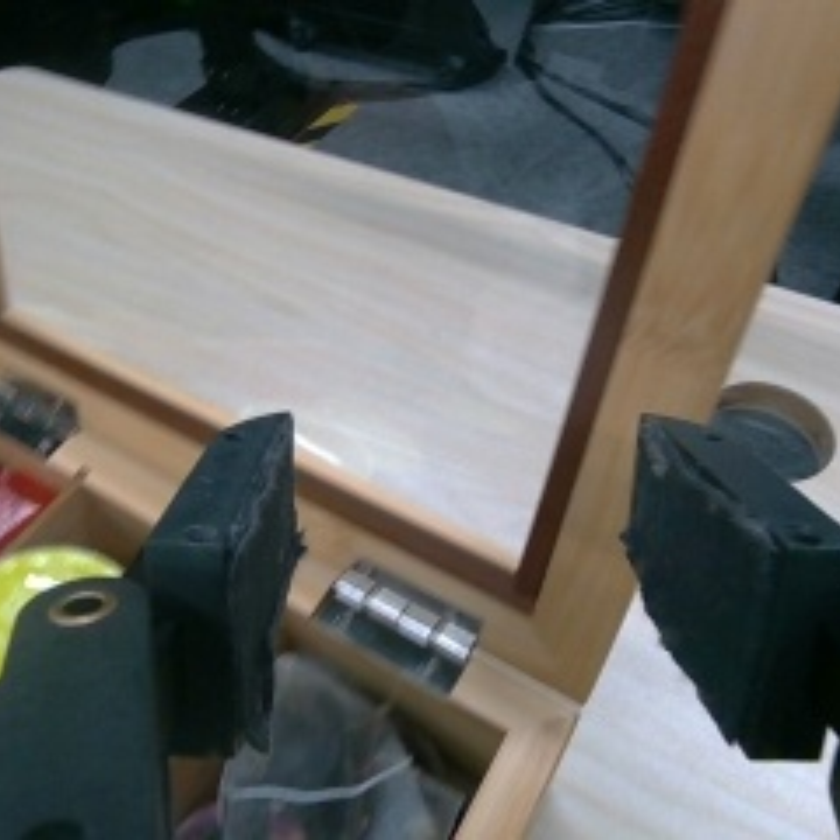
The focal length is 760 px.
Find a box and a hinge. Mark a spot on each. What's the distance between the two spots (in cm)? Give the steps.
Box: at (544, 589), depth: about 16.3 cm
Hinge: at (379, 610), depth: about 18.6 cm
Gap across the image: about 3.7 cm
Depth gap = 18.6 - 16.3 = 2.3 cm
Straight-line distance = sqrt(gap across the image^2 + depth gap^2) = sqrt(3.7^2 + 2.3^2) = 4.4 cm
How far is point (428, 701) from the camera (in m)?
0.18
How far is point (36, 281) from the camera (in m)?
0.39
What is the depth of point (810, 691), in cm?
7.1
